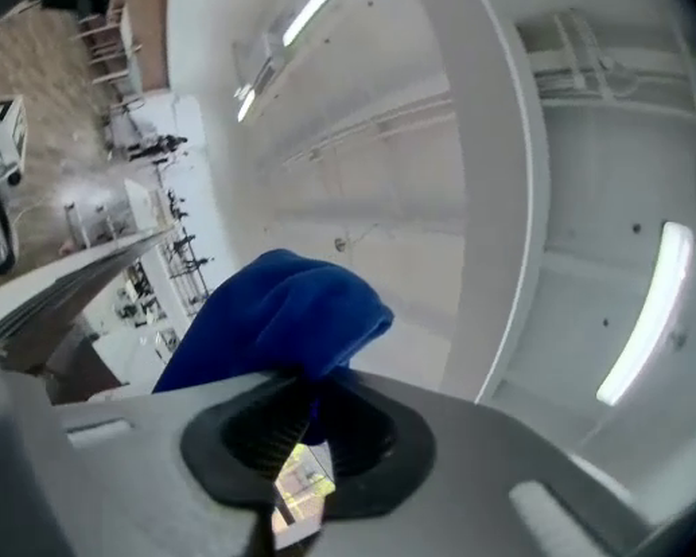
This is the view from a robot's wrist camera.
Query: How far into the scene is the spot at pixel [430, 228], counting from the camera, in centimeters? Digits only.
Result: 239.6
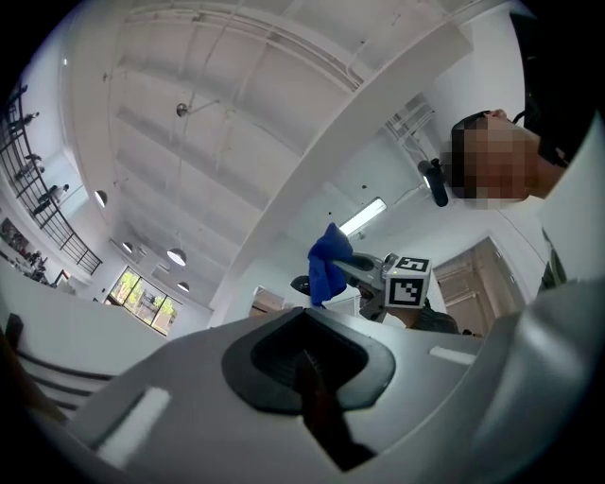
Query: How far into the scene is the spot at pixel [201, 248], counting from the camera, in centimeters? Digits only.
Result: 372.2
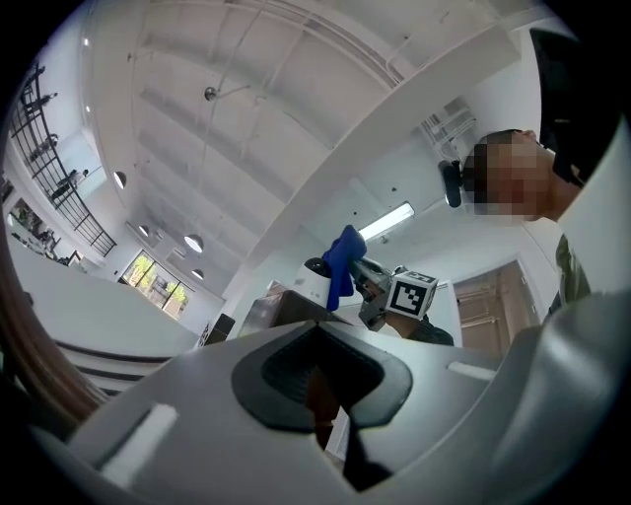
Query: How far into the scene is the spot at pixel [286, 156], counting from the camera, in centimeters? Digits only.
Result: 232.7
